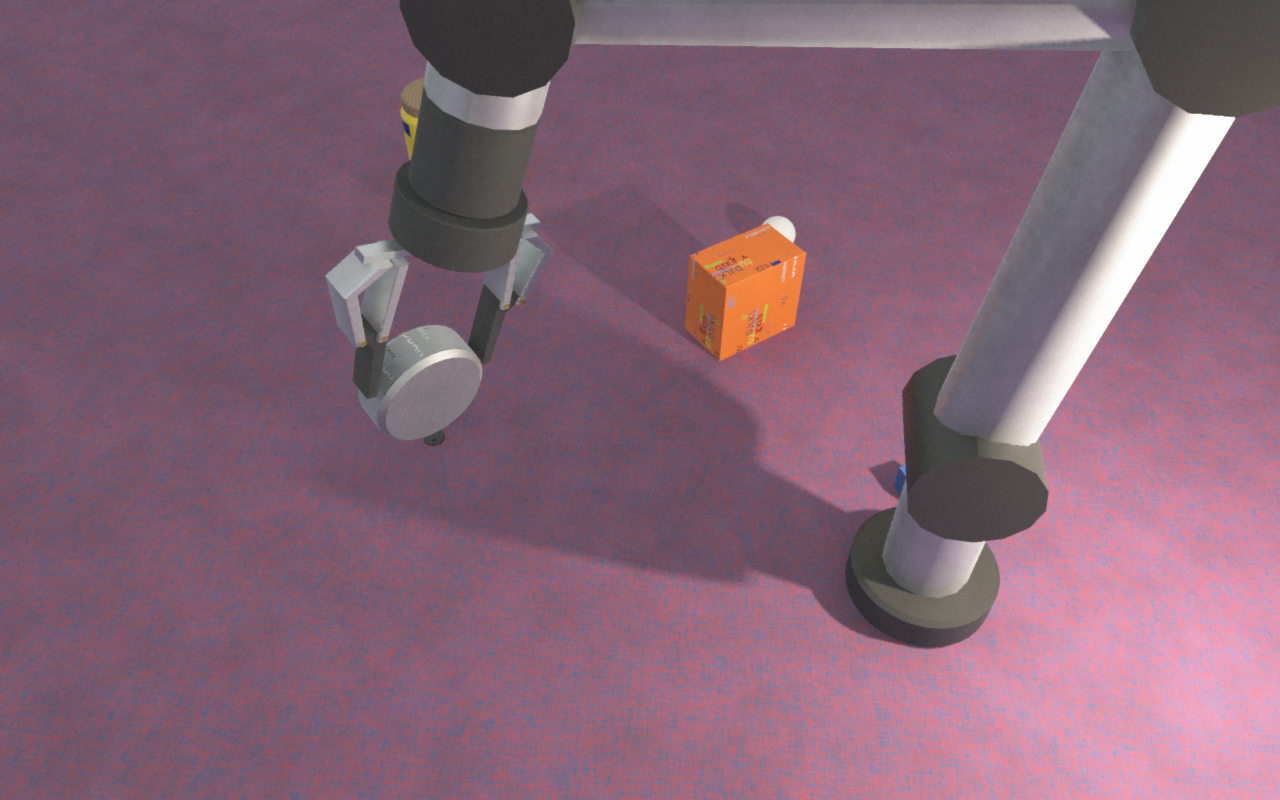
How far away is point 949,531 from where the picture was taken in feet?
2.106

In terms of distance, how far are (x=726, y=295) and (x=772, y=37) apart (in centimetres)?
43.6

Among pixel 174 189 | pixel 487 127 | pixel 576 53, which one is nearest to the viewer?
pixel 487 127

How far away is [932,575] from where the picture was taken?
2.306ft

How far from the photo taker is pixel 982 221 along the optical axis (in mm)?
1116

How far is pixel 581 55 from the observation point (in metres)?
1.391

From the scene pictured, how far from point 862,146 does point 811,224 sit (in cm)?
19.0

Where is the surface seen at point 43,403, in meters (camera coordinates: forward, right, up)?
(0.900, -0.560, -0.003)

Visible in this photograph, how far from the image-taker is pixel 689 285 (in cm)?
93.8

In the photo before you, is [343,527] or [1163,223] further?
[343,527]

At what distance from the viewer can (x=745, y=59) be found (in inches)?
54.60

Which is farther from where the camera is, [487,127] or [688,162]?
[688,162]

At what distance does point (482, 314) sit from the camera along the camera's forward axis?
681 millimetres

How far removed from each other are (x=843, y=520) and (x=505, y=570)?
28.6 cm

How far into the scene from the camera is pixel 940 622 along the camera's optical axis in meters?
0.709

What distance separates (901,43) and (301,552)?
59.9 centimetres

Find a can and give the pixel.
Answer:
[423,383]

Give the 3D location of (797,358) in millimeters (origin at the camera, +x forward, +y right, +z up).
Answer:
(953, 156, 41)
